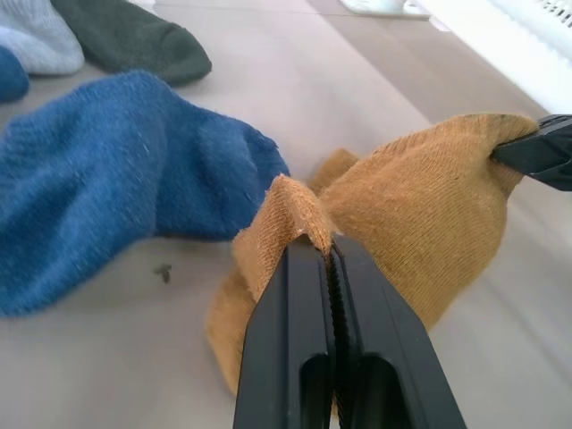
Input: Does the surface at [533, 290] or the surface at [50, 176] sit farther from the camera?
Output: the surface at [533, 290]
Input: Estimate how far from the lens the mustard sock at pixel [420, 205] is. I need it in cm. Round it. Write numbers in words.
Output: thirteen centimetres
Input: which one closer to camera, the surface at [26, 200] or the surface at [60, 25]?
Output: the surface at [26, 200]
